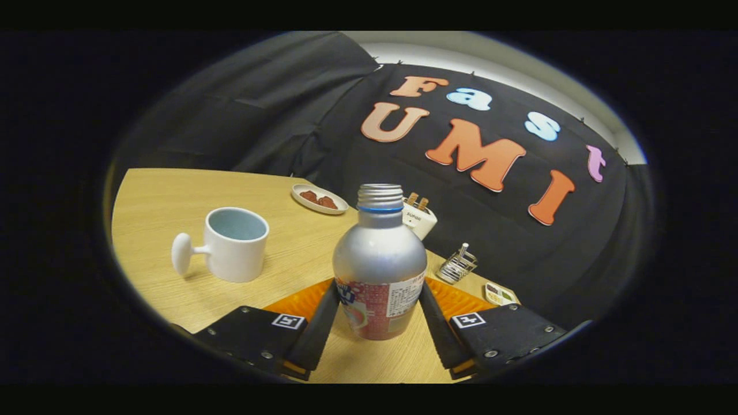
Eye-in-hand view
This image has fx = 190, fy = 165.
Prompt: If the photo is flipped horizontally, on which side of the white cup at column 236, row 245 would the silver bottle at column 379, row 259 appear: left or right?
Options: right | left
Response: left

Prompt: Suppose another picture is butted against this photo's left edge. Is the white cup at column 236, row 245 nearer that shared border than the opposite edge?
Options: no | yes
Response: yes

